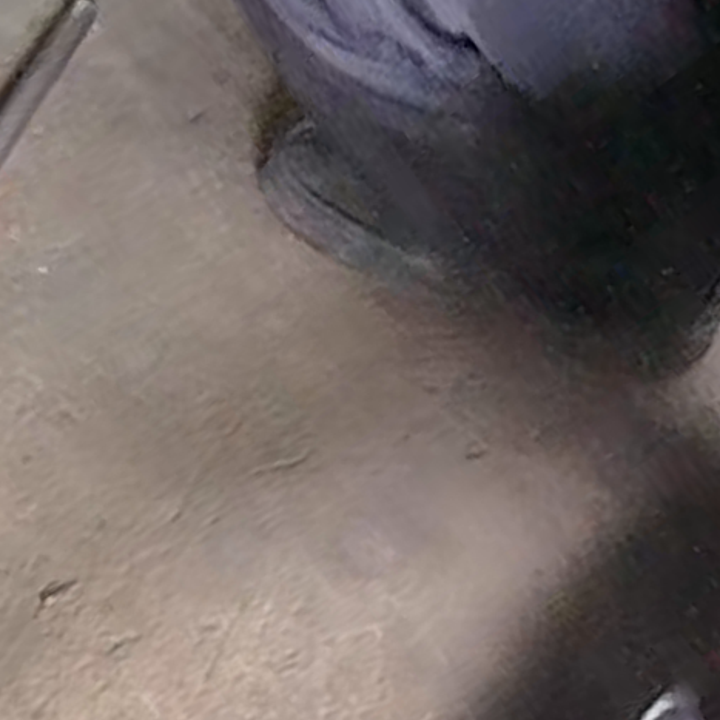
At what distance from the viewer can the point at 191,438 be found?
24.88 inches

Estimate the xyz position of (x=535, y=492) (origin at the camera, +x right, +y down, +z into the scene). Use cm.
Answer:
(10.1, 7.8, 65.2)

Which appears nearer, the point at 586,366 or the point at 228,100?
the point at 586,366

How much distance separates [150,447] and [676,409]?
12.28 inches

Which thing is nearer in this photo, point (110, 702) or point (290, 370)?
point (110, 702)

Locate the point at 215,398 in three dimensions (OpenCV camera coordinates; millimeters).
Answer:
(-90, 24, 650)

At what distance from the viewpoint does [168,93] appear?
0.78m

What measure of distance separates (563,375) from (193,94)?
0.34 metres

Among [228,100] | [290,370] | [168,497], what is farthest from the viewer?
[228,100]

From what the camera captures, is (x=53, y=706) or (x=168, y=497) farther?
(x=168, y=497)

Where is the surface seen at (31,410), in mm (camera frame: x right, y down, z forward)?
(-196, 30, 618)

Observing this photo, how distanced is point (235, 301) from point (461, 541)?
0.683 feet

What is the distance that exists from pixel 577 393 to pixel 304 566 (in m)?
0.20

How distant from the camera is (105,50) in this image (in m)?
0.79

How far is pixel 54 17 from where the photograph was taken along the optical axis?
2.624 feet

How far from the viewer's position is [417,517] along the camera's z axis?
0.64m

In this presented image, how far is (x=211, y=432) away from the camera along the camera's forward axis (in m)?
0.64

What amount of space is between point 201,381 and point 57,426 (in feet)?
0.30

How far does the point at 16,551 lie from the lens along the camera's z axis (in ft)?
1.86

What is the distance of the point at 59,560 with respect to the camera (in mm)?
570

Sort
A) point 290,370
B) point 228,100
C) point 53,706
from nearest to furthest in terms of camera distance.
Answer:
point 53,706 → point 290,370 → point 228,100

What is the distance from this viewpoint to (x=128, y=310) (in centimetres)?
67.7

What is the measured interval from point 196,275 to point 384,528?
20.9 cm
